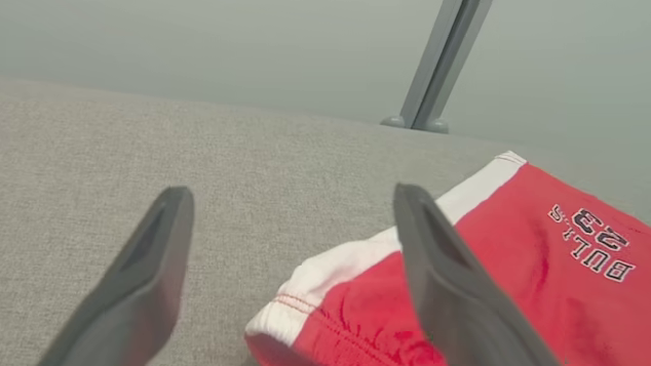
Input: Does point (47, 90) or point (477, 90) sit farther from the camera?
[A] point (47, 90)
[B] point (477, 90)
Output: B
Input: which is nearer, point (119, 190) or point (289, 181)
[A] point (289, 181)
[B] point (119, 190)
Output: B
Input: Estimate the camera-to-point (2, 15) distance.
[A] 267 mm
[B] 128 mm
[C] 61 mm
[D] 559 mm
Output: D
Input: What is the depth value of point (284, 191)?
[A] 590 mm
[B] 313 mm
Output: B
